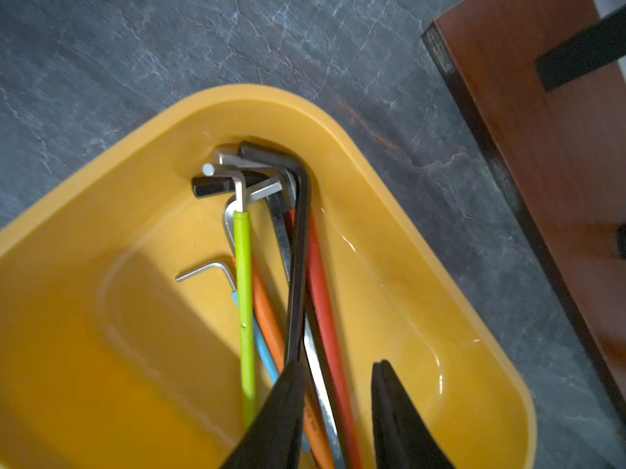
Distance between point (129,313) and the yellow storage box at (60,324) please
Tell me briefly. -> distance from point (129,313) to the yellow storage box at (60,324) is roughly 3.2 cm
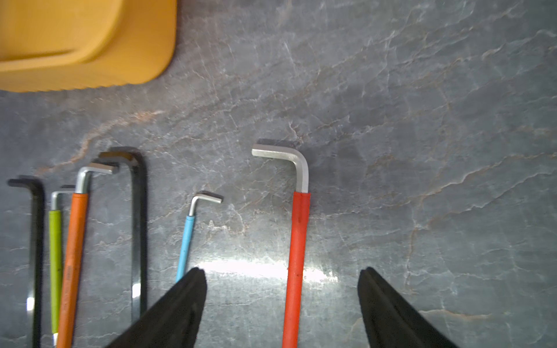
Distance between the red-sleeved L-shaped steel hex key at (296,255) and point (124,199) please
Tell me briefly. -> distance from the red-sleeved L-shaped steel hex key at (296,255) to point (124,199) is roughly 18.1 cm
